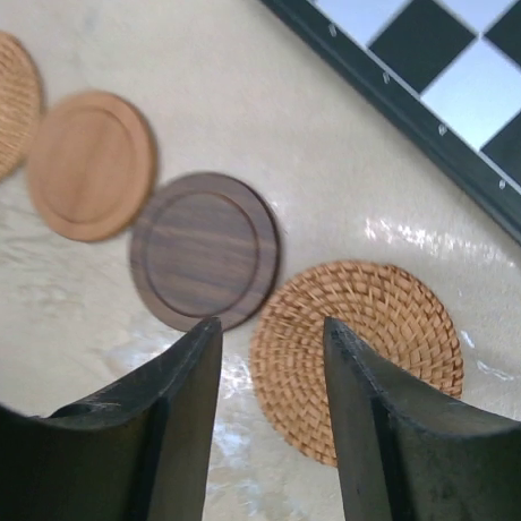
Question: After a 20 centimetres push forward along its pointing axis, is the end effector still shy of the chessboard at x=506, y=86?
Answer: No.

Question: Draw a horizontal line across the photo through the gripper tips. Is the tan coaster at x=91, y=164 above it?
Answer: Yes.

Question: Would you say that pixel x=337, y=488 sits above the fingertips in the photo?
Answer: No.

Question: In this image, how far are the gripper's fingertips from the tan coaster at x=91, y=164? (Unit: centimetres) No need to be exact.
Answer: About 18 centimetres.

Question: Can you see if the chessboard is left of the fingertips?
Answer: No.

